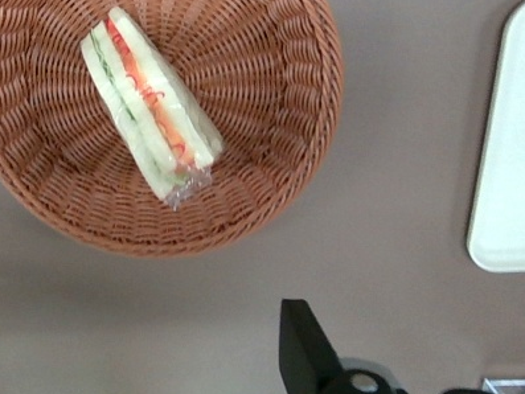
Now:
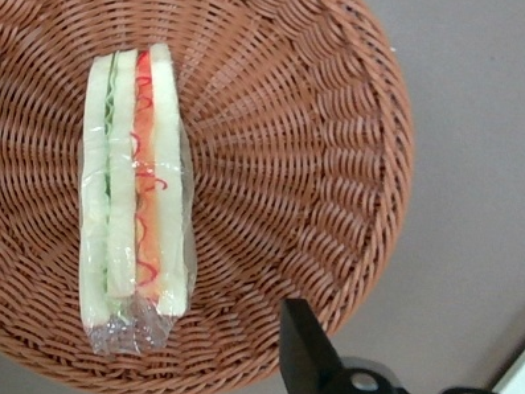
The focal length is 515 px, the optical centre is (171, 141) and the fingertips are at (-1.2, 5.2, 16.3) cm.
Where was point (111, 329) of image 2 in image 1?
[177, 194]
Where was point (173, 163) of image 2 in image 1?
[160, 77]
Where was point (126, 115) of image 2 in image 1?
[118, 66]
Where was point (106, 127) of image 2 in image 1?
[110, 80]
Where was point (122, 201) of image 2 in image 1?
[142, 118]
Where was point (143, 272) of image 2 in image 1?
[176, 150]
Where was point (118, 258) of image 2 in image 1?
[157, 150]
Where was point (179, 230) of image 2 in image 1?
[184, 115]
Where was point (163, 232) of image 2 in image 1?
[175, 121]
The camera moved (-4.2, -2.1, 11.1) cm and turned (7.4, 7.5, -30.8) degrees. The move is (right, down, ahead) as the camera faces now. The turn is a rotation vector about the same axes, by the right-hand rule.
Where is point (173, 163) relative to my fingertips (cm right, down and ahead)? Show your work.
Match in image 1: (160, 77)
Lens distortion: small
With the camera's turn undone = (160, 77) rotated by (-7.4, -7.5, 30.8) degrees = (113, 126)
Parallax in x = 113 - 173 = -60 px
Pixels from centre = 113 - 171 = -58 px
Depth = (focal length × move right - pixels from centre × move ahead) / parallax = (515 × (-4.2) - (-58) × 11.1) / (-60) = (-2163 - (-643.8)) / (-60) = -1519.2 / (-60) = 25.3 cm
Right of the camera = (x - centre x) × depth / focal length = (173 - 171) × 25.3 / 515 = 0.1 cm
Down from the camera = (y - centre y) × depth / focal length = (163 - 141) × 25.3 / 515 = 1.1 cm
Offset = (right, down, depth) - fingertips = (0.1, 1.1, 25.3) - (-1.2, 5.2, 16.3) = (1.3, -4.1, 9.0) cm
Between the fingers? no
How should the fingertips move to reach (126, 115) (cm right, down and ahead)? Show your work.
Match in image 1: (118, 66)
Lens distortion: small
With the camera's turn undone = (118, 66) rotated by (-7.4, -7.5, 30.8) degrees = (82, 95)
Parallax in x = 82 - 126 = -44 px
Pixels from centre = 82 - 171 = -89 px
Depth = (focal length × move right - pixels from centre × move ahead) / parallax = (515 × (-4.2) - (-89) × 11.1) / (-44) = (-2163 - (-987.9)) / (-44) = -1175.1 / (-44) = 26.7 cm
Right of the camera = (x - centre x) × depth / focal length = (126 - 171) × 26.7 / 515 = -2.3 cm
Down from the camera = (y - centre y) × depth / focal length = (115 - 141) × 26.7 / 515 = -1.3 cm
Offset = (right, down, depth) - fingertips = (-2.3, -1.3, 26.7) - (-1.2, 5.2, 16.3) = (-1.1, -6.5, 10.4) cm
Between the fingers? no
